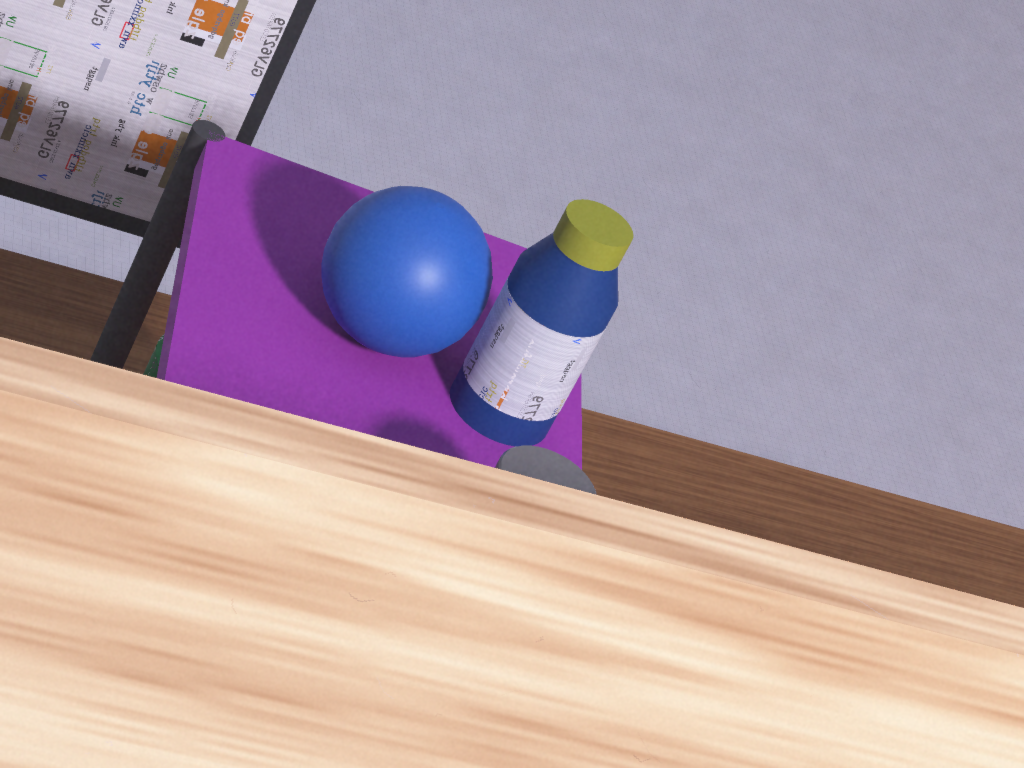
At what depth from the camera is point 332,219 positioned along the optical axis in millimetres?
1372

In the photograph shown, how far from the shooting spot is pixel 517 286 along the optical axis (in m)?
1.264

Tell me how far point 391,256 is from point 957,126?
274.9cm

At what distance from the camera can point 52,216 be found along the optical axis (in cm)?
296.7

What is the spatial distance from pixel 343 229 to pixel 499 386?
0.299 ft

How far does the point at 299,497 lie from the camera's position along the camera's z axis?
2.476ft

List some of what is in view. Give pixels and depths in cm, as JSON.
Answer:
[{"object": "ball", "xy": [406, 271], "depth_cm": 126.1}]

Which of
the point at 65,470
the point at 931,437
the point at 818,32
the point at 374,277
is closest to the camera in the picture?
the point at 65,470

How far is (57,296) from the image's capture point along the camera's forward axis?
1.787 metres

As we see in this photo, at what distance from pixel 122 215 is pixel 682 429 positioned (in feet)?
5.070

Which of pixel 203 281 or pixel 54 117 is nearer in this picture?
pixel 203 281

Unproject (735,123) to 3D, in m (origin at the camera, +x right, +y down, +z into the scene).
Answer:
(0.266, -0.310, 3.687)

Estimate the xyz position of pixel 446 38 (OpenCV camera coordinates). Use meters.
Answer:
(-0.075, -0.396, 3.555)

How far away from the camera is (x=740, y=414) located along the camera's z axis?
10.502 ft

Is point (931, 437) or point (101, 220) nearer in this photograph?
point (101, 220)

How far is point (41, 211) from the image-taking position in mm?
2966

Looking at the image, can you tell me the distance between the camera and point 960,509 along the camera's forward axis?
3236 millimetres

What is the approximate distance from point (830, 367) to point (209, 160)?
203.7 centimetres
